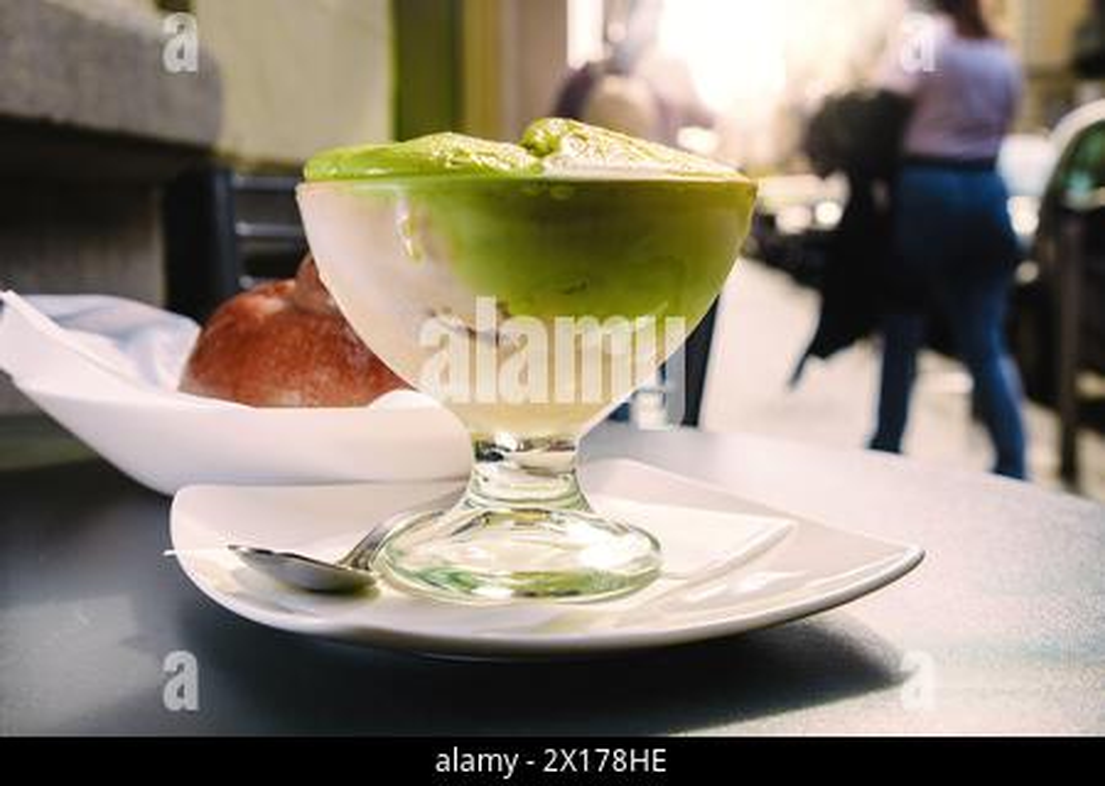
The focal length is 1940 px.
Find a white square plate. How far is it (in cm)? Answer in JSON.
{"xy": [681, 610], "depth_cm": 44.9}
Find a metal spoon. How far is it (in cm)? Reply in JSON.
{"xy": [337, 571], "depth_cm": 44.7}
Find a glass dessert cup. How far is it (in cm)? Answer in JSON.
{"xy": [526, 347], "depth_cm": 47.4}
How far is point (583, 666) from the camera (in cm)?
42.9
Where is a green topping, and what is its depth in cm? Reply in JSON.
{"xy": [521, 158], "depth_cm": 46.3}
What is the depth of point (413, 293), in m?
0.476
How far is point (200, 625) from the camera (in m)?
0.454
